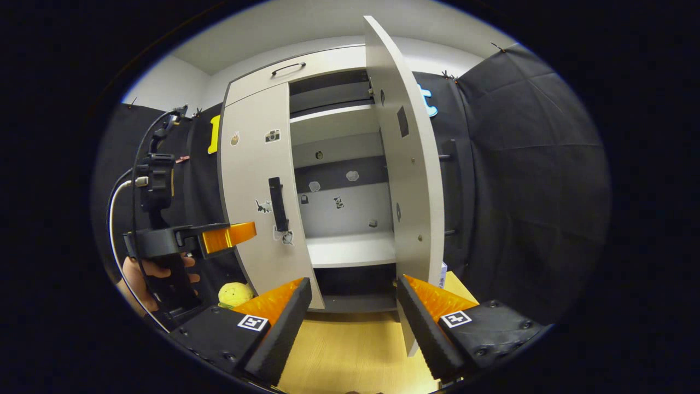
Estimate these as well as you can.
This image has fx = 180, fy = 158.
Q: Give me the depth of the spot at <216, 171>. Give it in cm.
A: It's 73.1 cm away.
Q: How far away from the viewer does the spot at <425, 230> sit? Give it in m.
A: That's 0.169 m.
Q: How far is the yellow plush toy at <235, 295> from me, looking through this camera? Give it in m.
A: Approximately 0.578 m.
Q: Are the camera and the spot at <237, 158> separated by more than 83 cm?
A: No.
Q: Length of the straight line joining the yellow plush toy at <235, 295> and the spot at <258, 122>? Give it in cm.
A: My estimate is 82.6 cm.
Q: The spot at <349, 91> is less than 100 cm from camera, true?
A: Yes.
